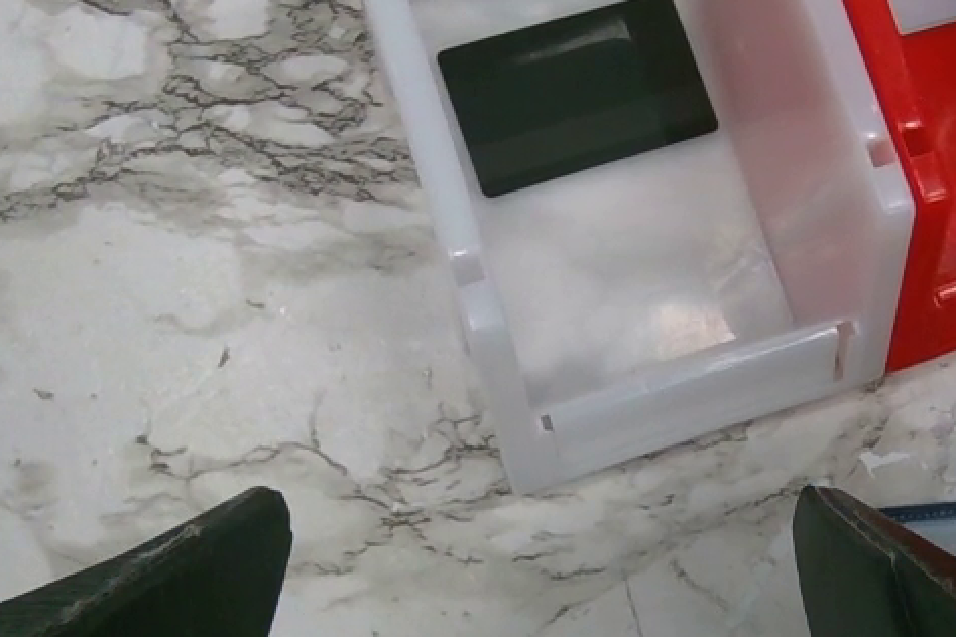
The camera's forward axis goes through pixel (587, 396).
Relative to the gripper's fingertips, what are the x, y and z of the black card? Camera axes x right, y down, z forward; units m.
(0.004, -0.123, 0.147)
